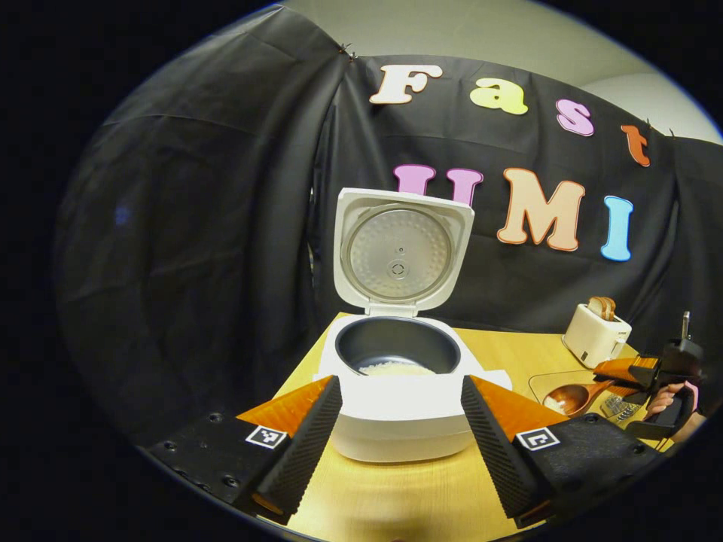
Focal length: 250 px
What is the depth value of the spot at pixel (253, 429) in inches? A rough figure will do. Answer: Somewhere near 3 inches.
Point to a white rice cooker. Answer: (405, 410)
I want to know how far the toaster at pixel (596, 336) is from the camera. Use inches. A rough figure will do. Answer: The depth is 15 inches.
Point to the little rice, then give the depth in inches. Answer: (396, 369), 16 inches
